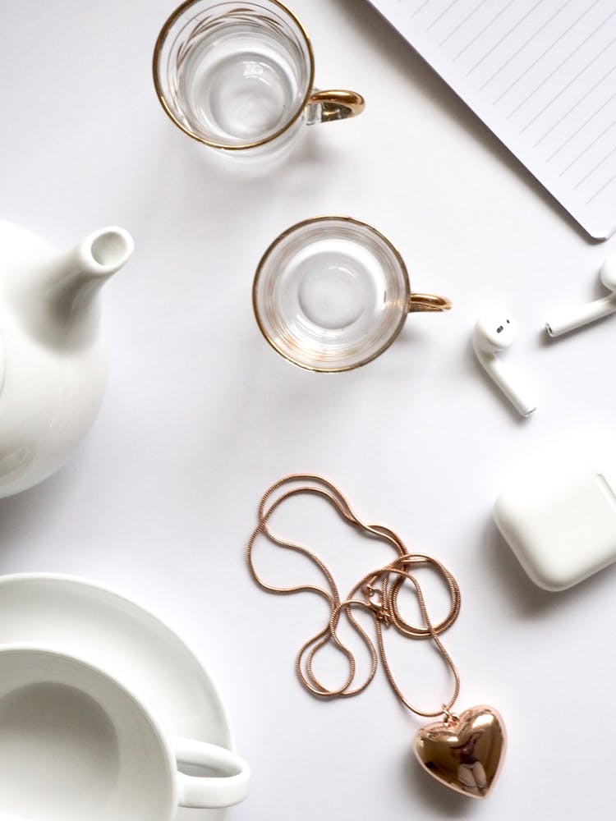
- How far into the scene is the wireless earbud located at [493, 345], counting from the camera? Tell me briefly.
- 480 mm.
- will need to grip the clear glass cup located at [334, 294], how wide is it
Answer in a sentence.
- It measures about 55 mm.
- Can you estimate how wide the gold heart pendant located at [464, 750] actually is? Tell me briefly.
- Looks like 31 mm.
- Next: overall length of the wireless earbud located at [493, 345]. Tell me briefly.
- 39 mm end to end.
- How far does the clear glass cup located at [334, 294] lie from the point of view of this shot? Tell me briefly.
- Looks like 488 mm.
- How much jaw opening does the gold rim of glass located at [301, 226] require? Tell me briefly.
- Approximately 54 mm.
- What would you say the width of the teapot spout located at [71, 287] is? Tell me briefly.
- Close to 25 mm.
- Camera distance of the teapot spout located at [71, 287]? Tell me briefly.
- Approximately 402 mm.
